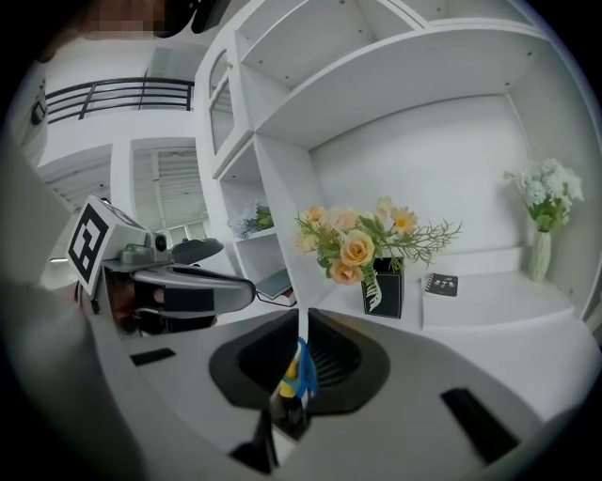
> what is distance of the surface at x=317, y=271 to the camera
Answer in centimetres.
43.8 centimetres
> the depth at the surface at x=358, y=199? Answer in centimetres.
44.2 centimetres
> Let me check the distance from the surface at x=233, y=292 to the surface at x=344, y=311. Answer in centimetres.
33.1 centimetres
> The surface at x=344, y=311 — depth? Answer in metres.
0.355 metres
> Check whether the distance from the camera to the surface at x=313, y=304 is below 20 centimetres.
no
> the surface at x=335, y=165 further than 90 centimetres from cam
no
